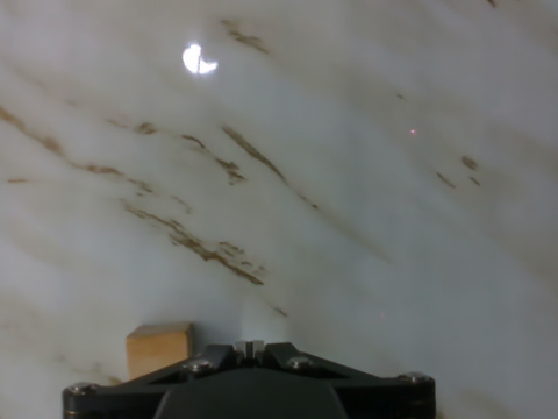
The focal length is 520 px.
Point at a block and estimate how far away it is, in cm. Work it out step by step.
Pixel: (159, 348)
Edge pixels: (127, 353), (191, 347)
Apparent span = sqrt((191 - 127)^2 + (353 - 347)^2) = 64 px
Actual span ≈ 3.1 cm
Distance from the camera = focal length * actual span / apparent span = 520 * 3.1 / 64 = 25.2 cm
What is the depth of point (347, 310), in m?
0.286
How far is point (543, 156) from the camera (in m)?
0.294
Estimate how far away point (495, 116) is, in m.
0.295
